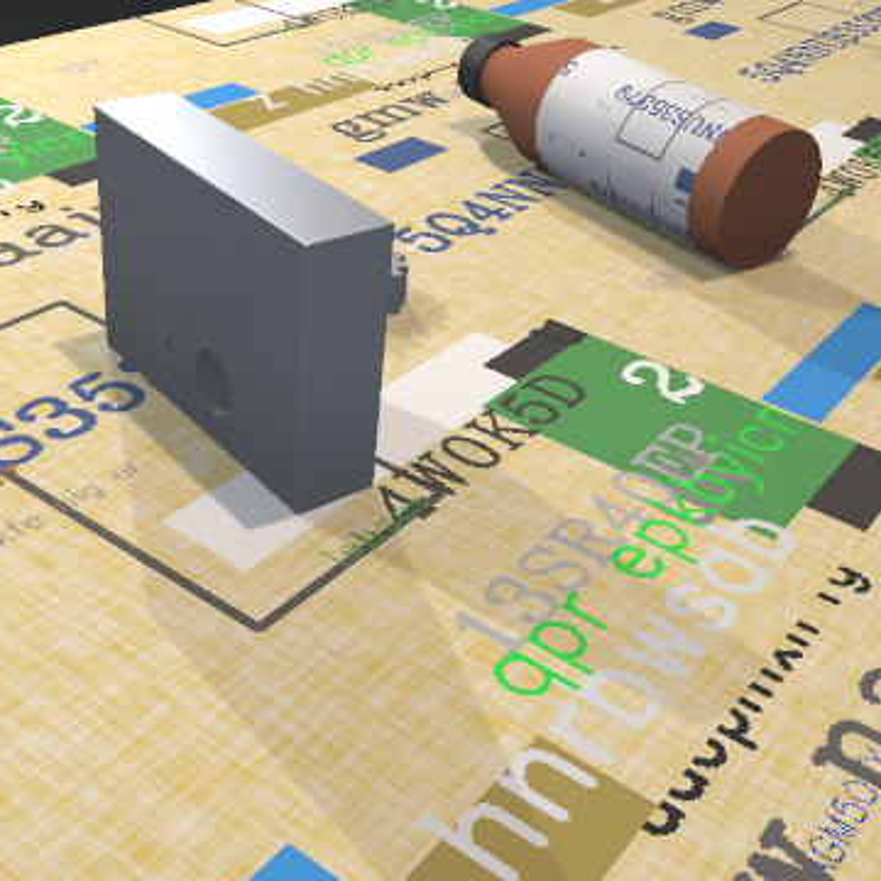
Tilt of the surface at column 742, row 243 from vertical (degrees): 0
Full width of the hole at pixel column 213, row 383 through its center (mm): 18
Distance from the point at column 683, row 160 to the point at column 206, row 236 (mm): 204
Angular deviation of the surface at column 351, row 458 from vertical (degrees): 0
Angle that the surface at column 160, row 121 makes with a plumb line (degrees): 90
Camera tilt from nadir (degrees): 57
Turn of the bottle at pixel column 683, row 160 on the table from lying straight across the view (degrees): 53
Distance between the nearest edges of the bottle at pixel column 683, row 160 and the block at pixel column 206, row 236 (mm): 175
